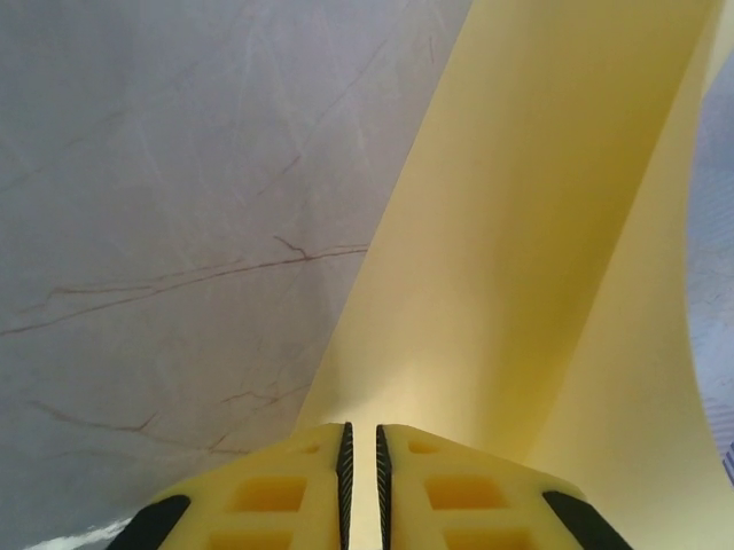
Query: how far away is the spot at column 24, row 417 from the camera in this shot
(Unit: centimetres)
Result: 6.3 cm
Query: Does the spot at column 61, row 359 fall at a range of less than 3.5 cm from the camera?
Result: no
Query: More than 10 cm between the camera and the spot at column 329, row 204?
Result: no
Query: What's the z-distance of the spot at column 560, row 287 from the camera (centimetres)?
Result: 13.9 cm
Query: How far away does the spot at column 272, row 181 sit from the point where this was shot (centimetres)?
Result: 7.2 cm
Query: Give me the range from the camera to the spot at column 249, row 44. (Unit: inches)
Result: 2.5 in
